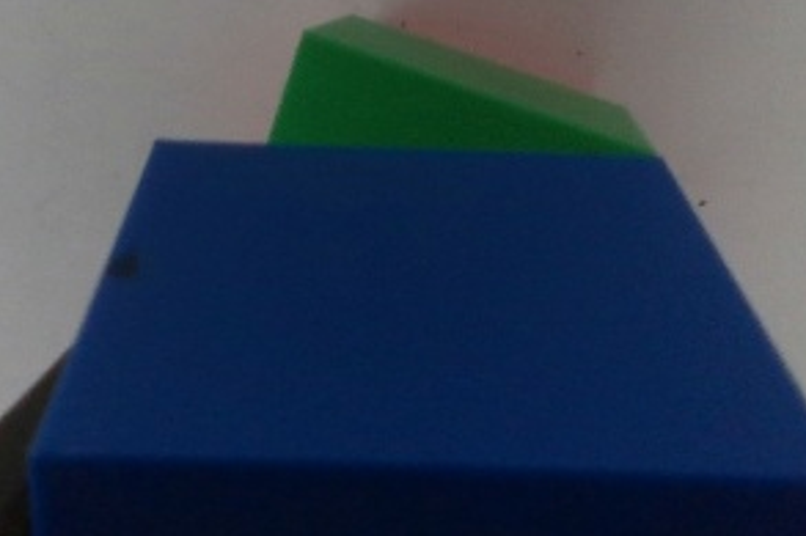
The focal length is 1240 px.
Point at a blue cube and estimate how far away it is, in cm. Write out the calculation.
Position in the image: (430, 397)
Edges: (61, 375), (788, 375)
Apparent span = 788 - 61 = 727 px
Physical span ≈ 5.7 cm
Distance from the camera = focal length * physical span / apparent span = 1240 * 5.7 / 727 = 9.7 cm
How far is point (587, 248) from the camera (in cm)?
11.9
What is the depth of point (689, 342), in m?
0.103
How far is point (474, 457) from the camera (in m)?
0.087
